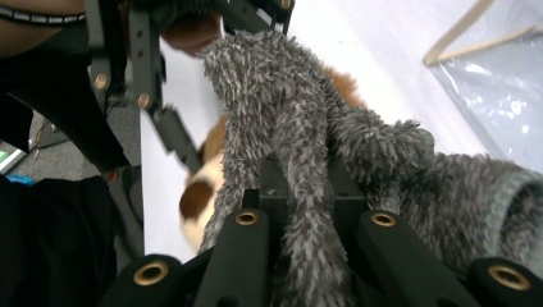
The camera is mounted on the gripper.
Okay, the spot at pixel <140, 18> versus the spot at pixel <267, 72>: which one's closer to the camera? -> spot at pixel <267, 72>
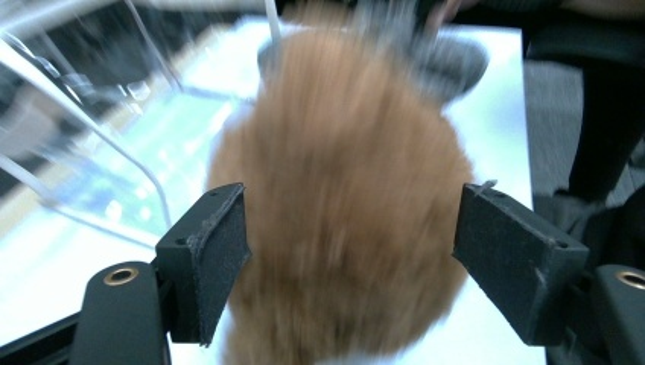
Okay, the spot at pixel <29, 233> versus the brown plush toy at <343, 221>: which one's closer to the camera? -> brown plush toy at <343, 221>
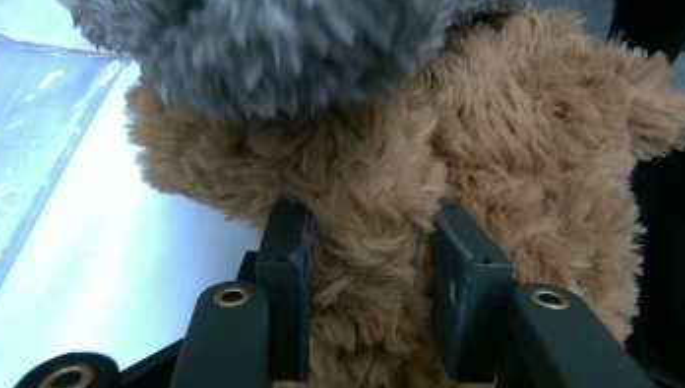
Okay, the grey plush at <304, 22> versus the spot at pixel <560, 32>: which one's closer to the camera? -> grey plush at <304, 22>
